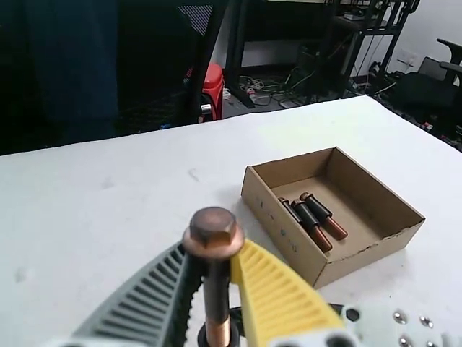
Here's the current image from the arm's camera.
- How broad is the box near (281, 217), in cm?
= 17.3
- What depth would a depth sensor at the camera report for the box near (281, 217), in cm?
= 35.0
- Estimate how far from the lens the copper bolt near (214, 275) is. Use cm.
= 11.7
